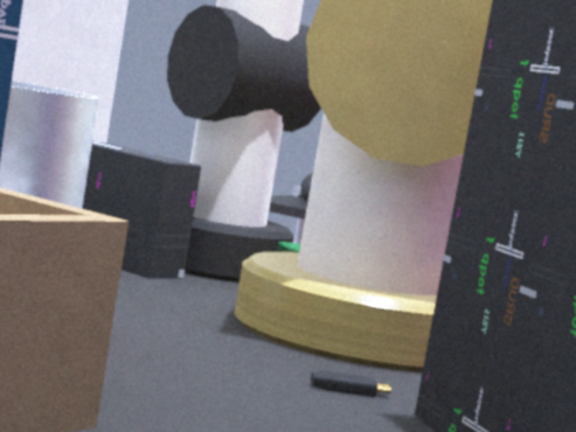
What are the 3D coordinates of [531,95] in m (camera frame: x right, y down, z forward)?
(0.094, -0.047, 0.505)

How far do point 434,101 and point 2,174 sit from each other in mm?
214

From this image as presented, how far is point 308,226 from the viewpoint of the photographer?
705 mm

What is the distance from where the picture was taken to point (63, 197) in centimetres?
65.9

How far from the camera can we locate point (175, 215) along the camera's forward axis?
2.653 ft

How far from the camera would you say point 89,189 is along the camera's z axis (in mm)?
837

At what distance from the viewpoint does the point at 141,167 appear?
808 mm

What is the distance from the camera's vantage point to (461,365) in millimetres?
529

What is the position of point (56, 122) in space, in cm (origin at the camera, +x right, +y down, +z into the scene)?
(-11.3, -4.6, 64.7)

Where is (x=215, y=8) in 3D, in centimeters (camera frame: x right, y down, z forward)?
(-4.6, -13.2, 83.9)

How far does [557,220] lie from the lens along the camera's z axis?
1.563ft

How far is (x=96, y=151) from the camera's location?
83.4 centimetres

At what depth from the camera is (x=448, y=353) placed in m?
0.541
